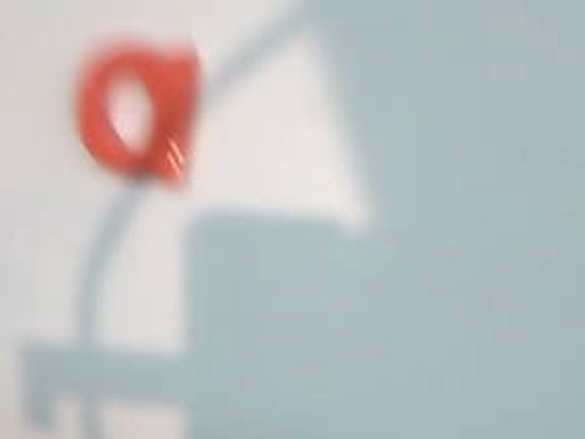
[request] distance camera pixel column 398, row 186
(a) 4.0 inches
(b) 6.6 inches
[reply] b
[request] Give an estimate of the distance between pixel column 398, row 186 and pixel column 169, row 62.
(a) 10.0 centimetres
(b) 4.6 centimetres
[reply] b
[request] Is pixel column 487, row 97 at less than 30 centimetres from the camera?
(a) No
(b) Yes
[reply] b
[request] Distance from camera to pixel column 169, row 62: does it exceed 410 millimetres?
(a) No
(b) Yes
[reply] a
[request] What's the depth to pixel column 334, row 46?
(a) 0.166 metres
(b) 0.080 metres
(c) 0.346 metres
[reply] a
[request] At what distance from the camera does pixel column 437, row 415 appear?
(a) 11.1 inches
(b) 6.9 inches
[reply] b
